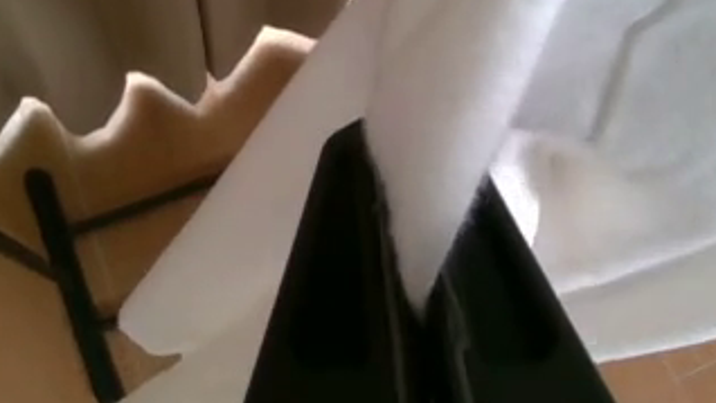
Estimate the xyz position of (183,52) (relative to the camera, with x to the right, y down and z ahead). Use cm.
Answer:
(-27.5, -23.4, 113.4)

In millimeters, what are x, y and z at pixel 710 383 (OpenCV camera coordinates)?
(613, 317, 1301)

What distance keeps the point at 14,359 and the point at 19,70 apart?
45.1 cm

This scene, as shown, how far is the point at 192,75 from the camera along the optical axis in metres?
1.20

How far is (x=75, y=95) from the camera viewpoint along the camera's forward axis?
1.12 metres

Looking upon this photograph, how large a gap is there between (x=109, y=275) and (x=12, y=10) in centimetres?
49.6

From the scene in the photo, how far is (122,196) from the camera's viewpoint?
4.018 ft

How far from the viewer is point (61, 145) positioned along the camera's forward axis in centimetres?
123.8

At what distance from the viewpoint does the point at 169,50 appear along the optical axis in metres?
1.12

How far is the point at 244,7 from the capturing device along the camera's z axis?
3.600 ft

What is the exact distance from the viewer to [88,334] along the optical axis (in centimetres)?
114.8

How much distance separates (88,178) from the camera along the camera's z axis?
1.23m

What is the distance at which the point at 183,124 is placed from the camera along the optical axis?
127.6 cm

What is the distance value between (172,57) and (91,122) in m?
0.20

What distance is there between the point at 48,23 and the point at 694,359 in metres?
1.17

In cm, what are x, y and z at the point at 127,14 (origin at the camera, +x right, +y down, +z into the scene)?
(-32.0, -26.0, 99.5)
